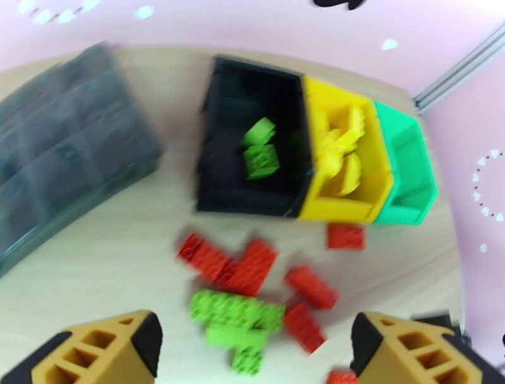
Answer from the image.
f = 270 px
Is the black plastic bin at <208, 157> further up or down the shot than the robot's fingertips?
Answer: Up
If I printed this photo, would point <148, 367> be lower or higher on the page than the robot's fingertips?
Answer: Lower
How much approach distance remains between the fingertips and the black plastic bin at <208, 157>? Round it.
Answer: 17 cm
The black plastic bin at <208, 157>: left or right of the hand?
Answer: Left
